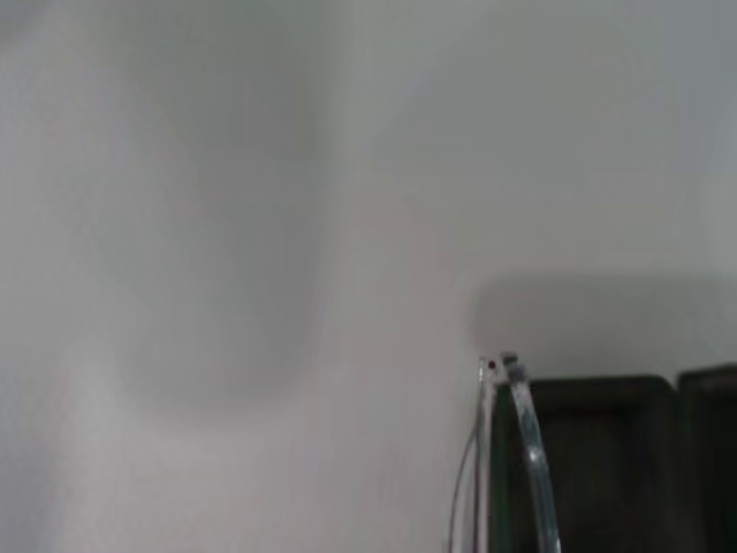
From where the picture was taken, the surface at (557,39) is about 27.1 cm away.
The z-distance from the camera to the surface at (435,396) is 23.6 cm.
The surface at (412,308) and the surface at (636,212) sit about 9.3 cm from each other.
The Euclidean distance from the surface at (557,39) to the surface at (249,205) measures 13.5 cm.
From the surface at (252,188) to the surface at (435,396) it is 9.6 cm.
